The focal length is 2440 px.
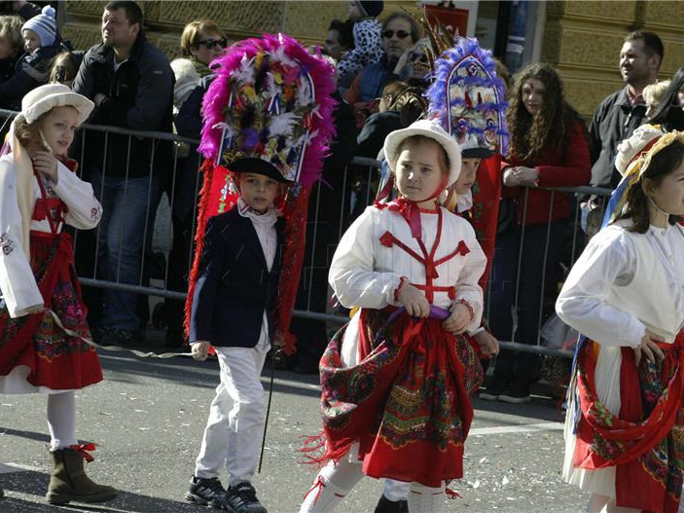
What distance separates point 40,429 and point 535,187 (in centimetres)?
411

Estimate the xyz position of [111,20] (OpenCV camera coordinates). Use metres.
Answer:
(-1.48, -1.51, 15.68)

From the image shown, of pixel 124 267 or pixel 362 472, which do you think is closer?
pixel 362 472

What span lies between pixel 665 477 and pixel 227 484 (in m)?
2.52

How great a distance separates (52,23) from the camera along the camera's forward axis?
17688mm

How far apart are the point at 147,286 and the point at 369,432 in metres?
7.60

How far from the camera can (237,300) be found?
32.7 ft

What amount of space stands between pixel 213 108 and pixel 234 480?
1547 millimetres

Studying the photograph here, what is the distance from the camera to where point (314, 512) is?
8.75m

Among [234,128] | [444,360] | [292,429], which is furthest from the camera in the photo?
[292,429]

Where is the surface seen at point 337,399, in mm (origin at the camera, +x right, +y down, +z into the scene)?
(-17, 506, 8617)

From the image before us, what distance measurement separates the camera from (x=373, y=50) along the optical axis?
701 inches

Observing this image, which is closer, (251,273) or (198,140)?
(251,273)

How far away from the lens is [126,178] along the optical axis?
51.8 feet

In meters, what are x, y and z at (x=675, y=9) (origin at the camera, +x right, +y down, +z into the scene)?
(3.64, -2.70, 26.61)

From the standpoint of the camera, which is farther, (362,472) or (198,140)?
(198,140)

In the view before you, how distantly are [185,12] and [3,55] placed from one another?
3.99 meters

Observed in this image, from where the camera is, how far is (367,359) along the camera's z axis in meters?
8.56

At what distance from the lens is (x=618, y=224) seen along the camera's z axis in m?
8.79

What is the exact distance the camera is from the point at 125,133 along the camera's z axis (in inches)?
618

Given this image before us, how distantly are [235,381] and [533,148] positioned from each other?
16.5 feet

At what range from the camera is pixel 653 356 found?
28.0 ft

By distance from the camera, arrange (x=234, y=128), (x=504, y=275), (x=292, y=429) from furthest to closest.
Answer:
(x=504, y=275) > (x=292, y=429) > (x=234, y=128)
